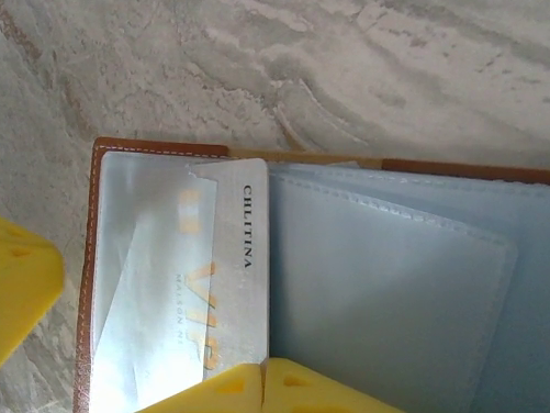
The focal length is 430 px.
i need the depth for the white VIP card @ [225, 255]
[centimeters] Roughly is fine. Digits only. 10
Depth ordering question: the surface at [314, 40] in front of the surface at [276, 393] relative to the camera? No.
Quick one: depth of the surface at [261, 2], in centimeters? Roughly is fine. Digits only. 11
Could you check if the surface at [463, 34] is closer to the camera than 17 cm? Yes.
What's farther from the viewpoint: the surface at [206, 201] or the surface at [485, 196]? surface at [206, 201]
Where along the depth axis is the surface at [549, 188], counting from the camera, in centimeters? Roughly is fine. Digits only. 7
